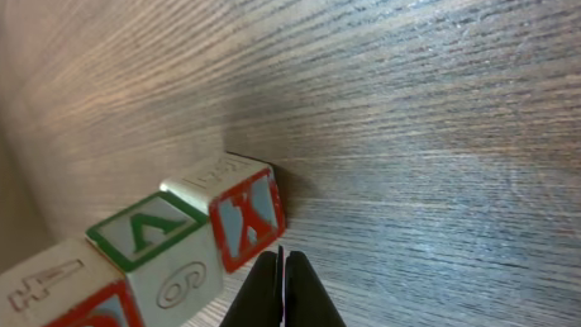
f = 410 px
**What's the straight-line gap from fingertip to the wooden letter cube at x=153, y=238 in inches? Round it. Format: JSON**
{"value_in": 2}

